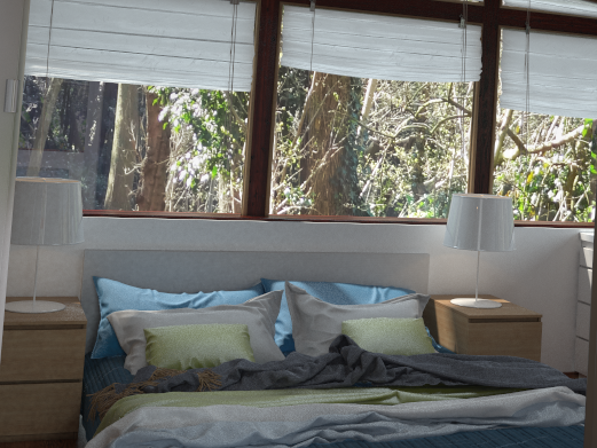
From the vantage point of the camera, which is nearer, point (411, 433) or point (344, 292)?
point (411, 433)

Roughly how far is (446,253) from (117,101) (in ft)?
6.63

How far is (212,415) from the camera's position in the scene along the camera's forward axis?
3.73 m

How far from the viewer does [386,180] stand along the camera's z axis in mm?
5773

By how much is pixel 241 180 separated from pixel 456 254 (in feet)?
4.31

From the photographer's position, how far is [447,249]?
5.77 metres

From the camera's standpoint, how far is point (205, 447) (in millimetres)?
3488

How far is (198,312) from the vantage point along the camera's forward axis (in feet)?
16.0

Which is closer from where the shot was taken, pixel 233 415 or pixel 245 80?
pixel 233 415

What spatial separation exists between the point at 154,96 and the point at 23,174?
753 mm

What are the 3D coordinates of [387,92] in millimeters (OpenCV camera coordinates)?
(511, -754, 5717)

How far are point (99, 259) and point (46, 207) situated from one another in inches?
24.1

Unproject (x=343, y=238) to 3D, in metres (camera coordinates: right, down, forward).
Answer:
(0.25, 0.08, 5.59)

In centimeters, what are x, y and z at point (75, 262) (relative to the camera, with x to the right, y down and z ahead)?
(-110, 18, 521)

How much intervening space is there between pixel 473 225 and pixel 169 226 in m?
1.59

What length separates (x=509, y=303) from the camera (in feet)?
18.3

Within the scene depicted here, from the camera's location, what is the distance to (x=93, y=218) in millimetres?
5213

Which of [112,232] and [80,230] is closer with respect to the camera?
[80,230]

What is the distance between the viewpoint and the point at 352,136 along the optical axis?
5686mm

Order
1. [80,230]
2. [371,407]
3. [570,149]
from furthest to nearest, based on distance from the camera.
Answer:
[570,149] > [80,230] > [371,407]

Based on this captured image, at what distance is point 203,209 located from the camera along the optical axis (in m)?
5.50

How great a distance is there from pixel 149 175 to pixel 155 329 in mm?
1024

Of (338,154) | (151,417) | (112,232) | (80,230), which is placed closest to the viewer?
(151,417)
